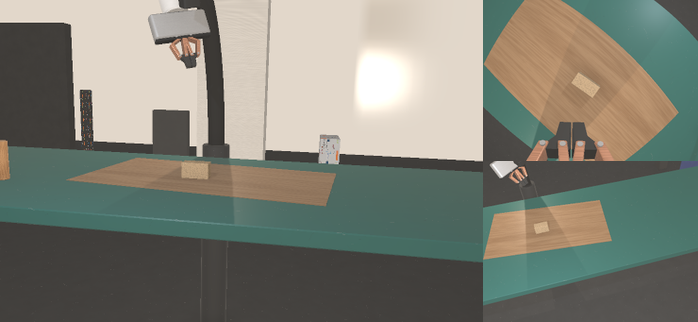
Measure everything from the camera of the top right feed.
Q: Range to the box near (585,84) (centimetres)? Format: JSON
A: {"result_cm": 33.4}
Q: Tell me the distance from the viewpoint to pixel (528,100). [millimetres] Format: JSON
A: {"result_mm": 387}
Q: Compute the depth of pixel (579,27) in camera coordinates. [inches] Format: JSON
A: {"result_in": 14.1}
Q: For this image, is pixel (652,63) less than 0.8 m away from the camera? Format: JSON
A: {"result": true}
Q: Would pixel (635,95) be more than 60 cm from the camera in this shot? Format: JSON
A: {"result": false}
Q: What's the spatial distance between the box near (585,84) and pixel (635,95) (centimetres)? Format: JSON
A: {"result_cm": 13.7}
